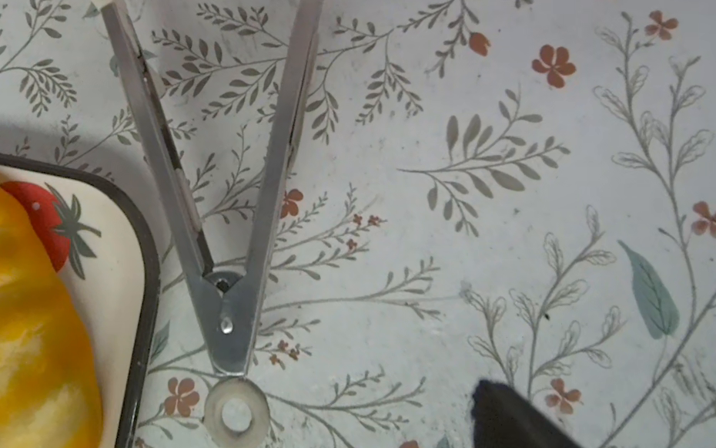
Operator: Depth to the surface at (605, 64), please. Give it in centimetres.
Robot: 24.5 centimetres
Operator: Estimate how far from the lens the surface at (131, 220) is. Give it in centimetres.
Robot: 20.9 centimetres
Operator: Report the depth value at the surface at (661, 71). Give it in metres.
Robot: 0.248 metres
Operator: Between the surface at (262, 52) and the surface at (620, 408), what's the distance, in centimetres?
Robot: 19.5 centimetres
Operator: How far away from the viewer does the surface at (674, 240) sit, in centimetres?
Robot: 24.8 centimetres
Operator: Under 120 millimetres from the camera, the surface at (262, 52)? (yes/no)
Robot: no
